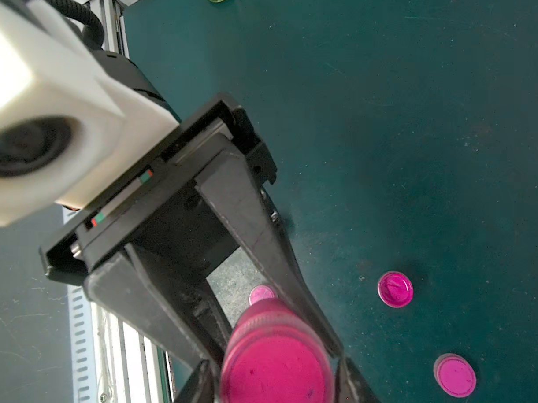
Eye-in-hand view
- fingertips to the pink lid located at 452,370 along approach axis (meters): 0.13
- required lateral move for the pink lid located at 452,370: right
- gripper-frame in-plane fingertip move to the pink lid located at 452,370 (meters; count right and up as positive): (0.18, -0.17)
